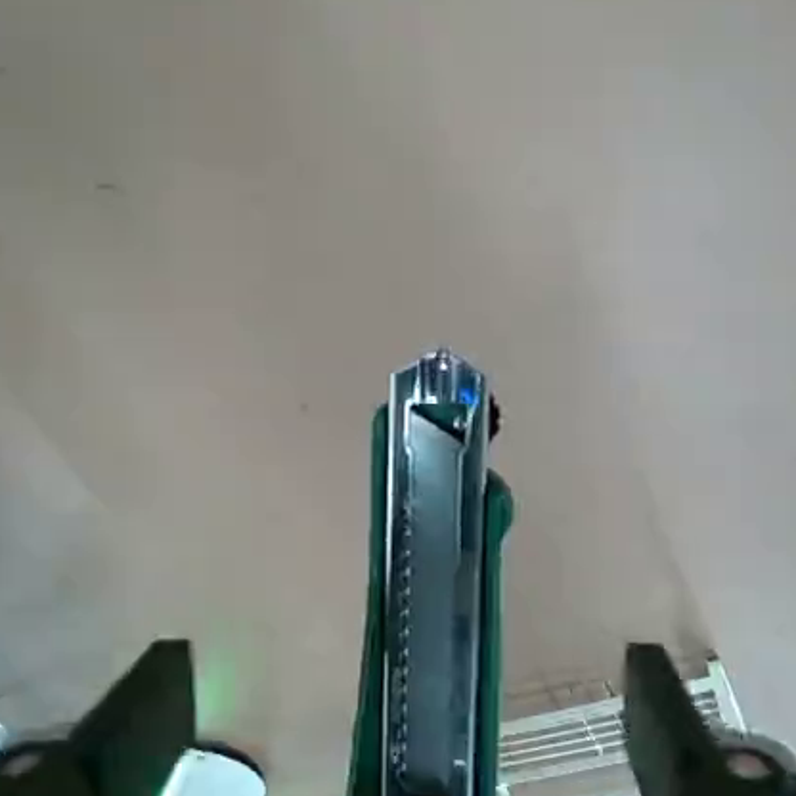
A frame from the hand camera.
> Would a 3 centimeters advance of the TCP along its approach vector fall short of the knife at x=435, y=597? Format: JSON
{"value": false}
